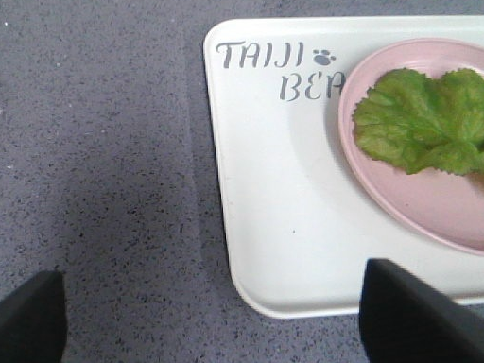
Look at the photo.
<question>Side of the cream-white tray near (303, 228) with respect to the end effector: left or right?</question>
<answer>Right</answer>
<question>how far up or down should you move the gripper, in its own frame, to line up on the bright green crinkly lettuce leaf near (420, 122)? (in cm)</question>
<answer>2.3 cm down</answer>
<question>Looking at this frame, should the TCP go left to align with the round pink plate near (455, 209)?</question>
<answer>No</answer>
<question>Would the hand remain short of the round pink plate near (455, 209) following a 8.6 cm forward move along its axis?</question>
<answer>Yes</answer>
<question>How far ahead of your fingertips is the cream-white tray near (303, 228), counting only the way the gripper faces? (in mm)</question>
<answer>195 mm</answer>
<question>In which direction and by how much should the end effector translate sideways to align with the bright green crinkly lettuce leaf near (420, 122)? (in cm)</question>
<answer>16.8 cm right</answer>
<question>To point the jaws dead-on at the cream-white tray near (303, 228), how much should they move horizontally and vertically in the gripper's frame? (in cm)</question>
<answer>7.0 cm right, 8.5 cm down</answer>
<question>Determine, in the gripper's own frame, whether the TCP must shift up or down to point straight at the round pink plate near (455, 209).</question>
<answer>Down</answer>
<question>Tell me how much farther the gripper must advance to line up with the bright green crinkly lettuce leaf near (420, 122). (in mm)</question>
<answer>252 mm</answer>
